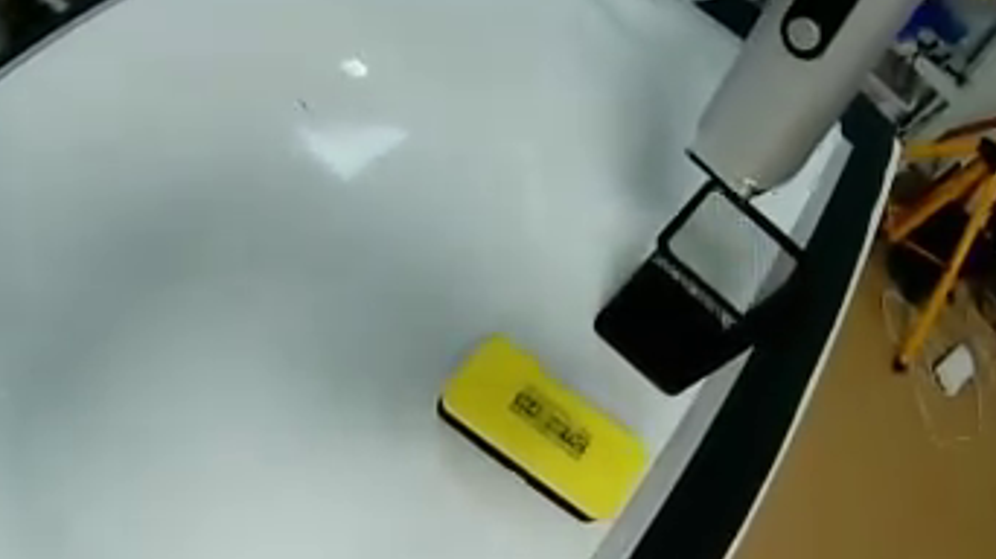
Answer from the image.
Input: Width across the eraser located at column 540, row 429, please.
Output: 0.053 m.
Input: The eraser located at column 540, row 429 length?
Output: 0.113 m.
